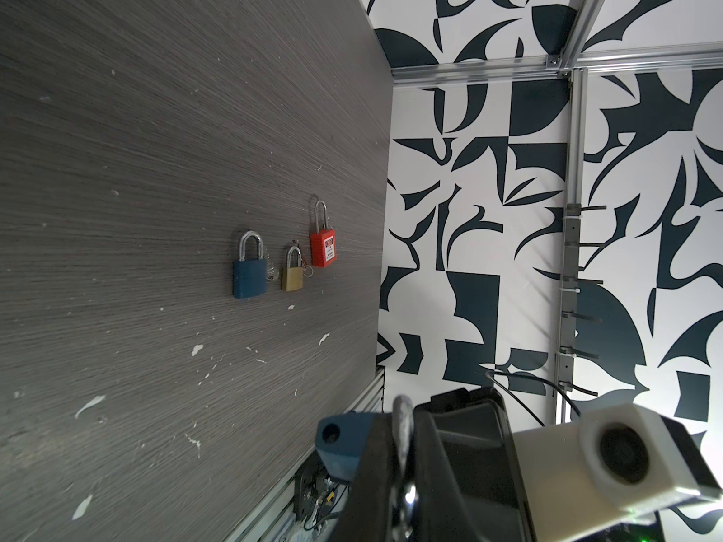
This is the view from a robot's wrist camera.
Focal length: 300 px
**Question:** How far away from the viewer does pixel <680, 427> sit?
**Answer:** 0.117 m.

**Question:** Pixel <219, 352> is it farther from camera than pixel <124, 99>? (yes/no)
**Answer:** Yes.

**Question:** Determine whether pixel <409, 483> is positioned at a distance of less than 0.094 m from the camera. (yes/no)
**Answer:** Yes.

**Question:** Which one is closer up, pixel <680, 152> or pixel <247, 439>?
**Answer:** Pixel <247, 439>.

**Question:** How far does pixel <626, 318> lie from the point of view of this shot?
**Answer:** 0.619 m.

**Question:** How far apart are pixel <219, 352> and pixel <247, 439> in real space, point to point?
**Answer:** 0.112 m.

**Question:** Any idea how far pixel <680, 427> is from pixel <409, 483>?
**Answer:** 0.137 m.

